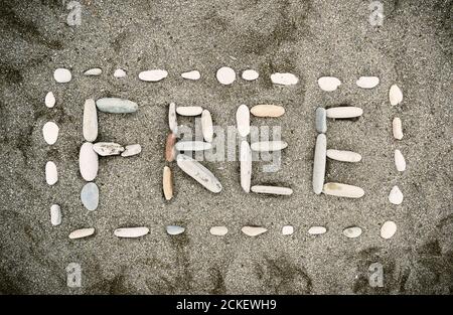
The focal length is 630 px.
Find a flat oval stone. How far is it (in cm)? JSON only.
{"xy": [90, 121], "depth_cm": 74.4}
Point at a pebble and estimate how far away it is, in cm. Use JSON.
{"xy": [319, 163], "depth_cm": 75.1}
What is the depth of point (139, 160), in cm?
75.5
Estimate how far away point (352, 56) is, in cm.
75.3
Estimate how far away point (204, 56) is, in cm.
75.0
